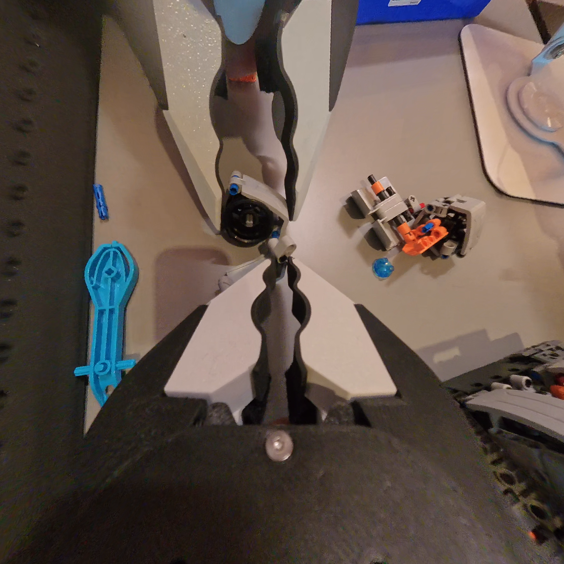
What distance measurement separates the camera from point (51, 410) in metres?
0.118

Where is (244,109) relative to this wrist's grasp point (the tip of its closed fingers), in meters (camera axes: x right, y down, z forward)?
(-0.032, -0.129, 0.045)

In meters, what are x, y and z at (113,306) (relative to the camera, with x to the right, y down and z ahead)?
(-0.097, 0.014, 0.136)

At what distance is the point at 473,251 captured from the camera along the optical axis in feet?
0.696

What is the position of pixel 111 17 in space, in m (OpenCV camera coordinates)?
(-0.137, -0.212, 0.190)

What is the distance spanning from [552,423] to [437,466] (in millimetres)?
94

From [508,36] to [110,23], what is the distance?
0.436 m

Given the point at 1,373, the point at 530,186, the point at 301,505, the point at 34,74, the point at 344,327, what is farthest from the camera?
the point at 530,186

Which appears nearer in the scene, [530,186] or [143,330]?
[143,330]

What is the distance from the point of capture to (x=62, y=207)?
0.139 meters

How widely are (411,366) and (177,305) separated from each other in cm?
13.6

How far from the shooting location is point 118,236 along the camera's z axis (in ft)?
0.512

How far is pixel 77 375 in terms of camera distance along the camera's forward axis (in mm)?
129

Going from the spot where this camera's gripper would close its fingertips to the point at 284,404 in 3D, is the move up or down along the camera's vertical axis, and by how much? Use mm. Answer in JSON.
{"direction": "down", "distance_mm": 94}

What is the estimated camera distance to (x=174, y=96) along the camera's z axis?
10.5 centimetres

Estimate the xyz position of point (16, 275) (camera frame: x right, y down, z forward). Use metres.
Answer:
(-0.138, -0.004, 0.123)

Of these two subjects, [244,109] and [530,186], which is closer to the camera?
[244,109]

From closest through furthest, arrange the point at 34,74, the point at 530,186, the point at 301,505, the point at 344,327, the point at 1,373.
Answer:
1. the point at 301,505
2. the point at 344,327
3. the point at 1,373
4. the point at 34,74
5. the point at 530,186

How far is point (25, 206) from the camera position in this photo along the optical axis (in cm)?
13.1

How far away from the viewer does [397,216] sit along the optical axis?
190 mm

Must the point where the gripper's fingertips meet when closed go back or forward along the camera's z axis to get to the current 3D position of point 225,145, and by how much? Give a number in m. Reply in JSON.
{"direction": "forward", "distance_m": 0.034}

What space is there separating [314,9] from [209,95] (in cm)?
5.9

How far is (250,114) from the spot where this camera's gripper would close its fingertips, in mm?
136

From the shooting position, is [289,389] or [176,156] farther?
[176,156]

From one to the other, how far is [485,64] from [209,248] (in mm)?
374

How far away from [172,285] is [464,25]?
1.452 feet

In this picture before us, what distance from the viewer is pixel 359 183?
20.5 cm
